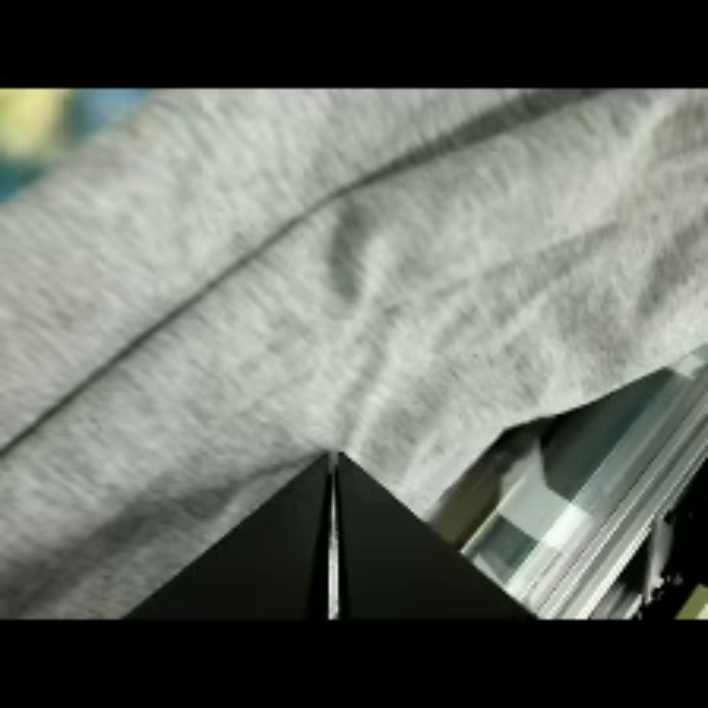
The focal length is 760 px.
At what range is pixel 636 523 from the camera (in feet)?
1.51

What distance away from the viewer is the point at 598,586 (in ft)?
1.46

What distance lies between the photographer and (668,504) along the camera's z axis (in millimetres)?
469

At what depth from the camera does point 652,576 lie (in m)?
0.53

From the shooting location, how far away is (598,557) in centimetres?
45.3

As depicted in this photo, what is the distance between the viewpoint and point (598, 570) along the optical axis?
449 millimetres

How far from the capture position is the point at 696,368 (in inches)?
16.05

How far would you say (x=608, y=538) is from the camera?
0.46 m

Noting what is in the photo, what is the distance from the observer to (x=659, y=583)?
54.8 centimetres
